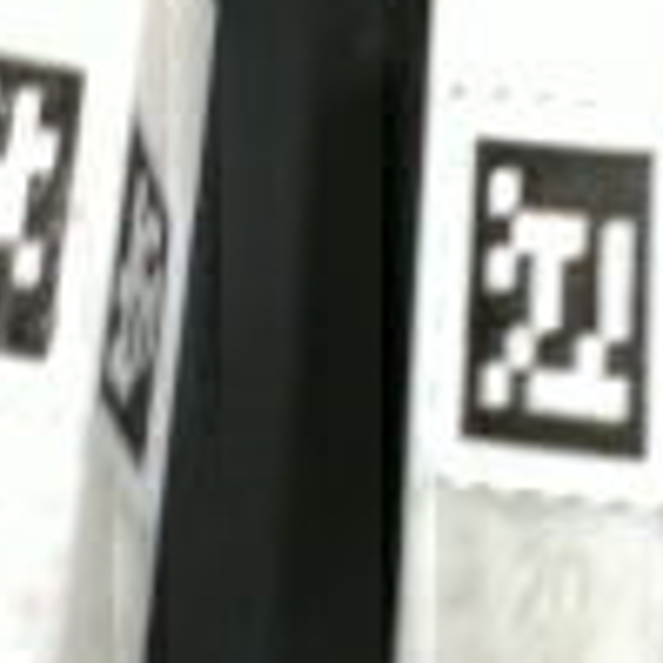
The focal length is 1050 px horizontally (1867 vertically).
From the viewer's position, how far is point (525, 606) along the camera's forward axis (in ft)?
0.336

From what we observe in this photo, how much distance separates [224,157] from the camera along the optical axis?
14.9 centimetres

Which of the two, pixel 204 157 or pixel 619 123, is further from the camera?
pixel 204 157

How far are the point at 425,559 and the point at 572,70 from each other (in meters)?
0.034

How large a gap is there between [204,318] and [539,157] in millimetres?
52

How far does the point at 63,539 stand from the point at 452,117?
0.047 metres

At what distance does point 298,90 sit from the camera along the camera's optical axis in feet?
0.492

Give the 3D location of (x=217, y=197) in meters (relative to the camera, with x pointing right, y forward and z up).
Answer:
(-0.016, 0.148, 0.010)

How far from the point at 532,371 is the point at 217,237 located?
54mm

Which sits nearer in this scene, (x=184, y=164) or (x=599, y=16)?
(x=599, y=16)

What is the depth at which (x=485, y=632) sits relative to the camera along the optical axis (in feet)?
0.335

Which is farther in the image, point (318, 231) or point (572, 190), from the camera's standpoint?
point (318, 231)

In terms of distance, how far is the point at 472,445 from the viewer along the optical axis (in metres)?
0.106

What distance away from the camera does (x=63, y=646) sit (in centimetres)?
10.7

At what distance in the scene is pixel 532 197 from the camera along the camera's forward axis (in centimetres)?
11.1

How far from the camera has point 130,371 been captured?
0.126 metres

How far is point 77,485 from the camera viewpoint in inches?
4.31

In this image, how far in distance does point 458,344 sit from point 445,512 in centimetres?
1.0

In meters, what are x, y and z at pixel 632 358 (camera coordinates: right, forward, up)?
(0.031, 0.106, -0.001)

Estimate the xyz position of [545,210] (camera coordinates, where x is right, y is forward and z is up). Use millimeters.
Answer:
(22, 110, 7)
